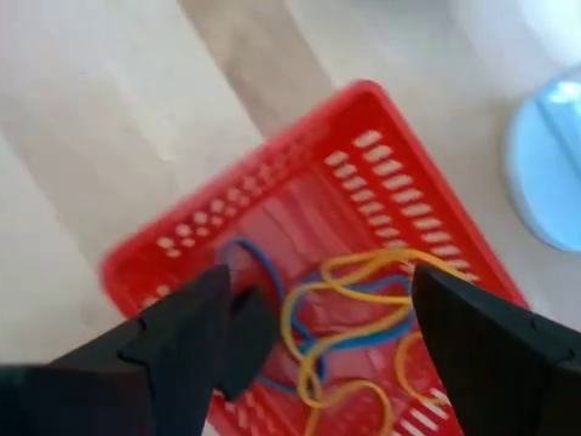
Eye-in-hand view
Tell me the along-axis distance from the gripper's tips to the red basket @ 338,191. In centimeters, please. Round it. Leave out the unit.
9

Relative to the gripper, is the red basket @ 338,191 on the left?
No

